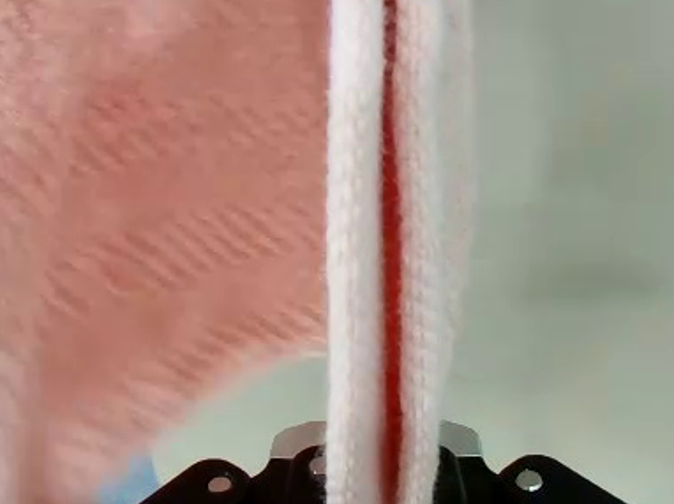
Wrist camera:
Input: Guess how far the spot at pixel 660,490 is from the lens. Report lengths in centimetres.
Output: About 53.7 cm.
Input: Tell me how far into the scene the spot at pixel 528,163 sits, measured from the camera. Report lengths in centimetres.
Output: I'd estimate 47.3 cm.
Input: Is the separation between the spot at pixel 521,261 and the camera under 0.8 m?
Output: yes
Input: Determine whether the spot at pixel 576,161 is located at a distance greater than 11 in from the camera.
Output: yes
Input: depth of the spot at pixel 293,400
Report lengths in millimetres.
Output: The depth is 617 mm.
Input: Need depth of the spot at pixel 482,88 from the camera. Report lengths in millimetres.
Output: It's roughly 464 mm from the lens.
